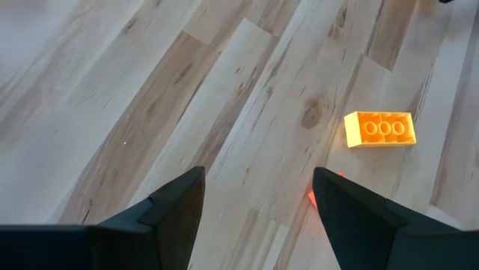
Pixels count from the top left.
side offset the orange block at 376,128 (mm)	right by 119
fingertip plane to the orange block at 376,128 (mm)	124
